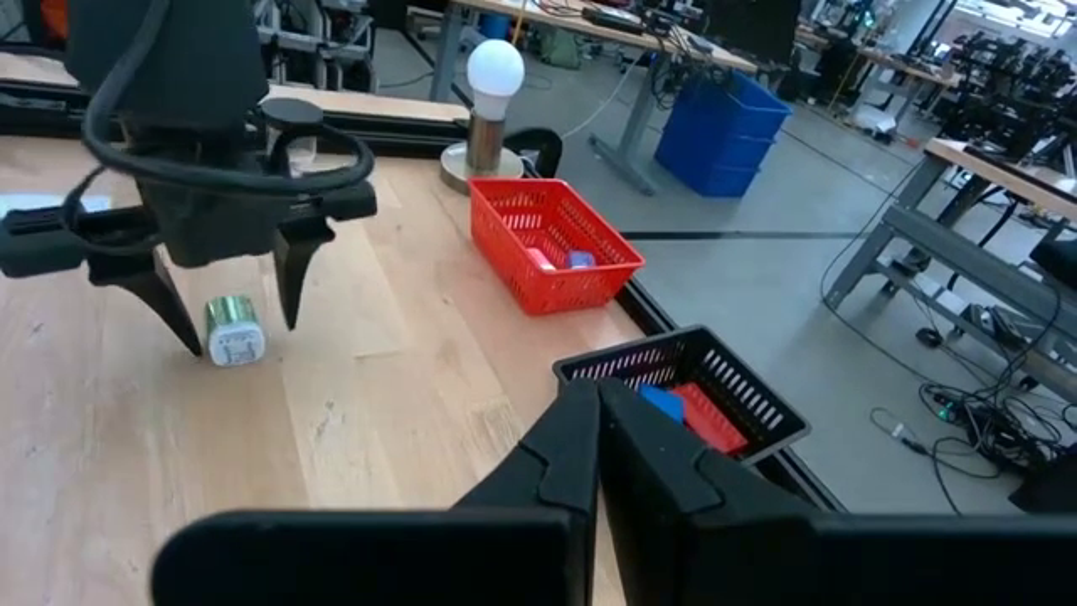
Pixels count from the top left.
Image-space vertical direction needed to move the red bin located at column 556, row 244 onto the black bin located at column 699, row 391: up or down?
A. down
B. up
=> A
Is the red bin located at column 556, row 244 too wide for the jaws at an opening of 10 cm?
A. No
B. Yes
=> B
